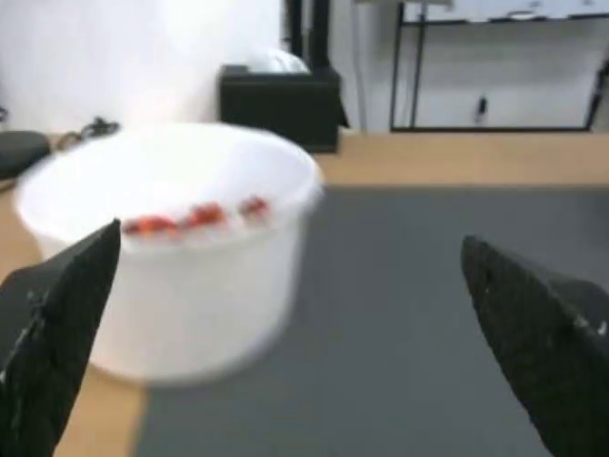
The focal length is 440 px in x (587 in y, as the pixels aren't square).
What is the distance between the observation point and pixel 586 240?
529 millimetres

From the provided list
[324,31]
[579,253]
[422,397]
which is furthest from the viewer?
[324,31]

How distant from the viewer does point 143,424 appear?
27.9cm

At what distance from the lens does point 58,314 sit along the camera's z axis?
89 millimetres

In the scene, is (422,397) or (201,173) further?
(201,173)

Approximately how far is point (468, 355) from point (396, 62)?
2.680 m

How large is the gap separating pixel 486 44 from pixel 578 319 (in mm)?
3333

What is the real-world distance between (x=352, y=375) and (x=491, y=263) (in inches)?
8.78

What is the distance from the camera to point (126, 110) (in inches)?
31.30

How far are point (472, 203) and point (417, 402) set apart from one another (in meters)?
0.334

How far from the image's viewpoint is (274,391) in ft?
1.015

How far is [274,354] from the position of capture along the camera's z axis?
1.110ft

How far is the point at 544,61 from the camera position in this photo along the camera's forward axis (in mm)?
3172

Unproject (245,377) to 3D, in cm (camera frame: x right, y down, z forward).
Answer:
(-4.3, 8.1, 31.8)

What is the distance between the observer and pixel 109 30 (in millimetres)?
754

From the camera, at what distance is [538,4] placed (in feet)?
9.683

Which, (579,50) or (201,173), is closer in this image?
(201,173)

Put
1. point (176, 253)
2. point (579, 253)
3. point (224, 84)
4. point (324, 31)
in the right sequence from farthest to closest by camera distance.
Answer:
point (324, 31) > point (224, 84) > point (579, 253) > point (176, 253)

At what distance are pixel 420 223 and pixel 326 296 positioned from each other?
0.608 feet

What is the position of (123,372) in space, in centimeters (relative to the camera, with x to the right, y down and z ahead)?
(-12.5, 7.5, 29.1)

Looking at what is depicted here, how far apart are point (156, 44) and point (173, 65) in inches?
1.54

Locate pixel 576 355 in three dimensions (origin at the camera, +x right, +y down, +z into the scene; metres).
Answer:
(0.052, 0.018, 0.091)

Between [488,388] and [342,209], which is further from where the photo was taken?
[342,209]
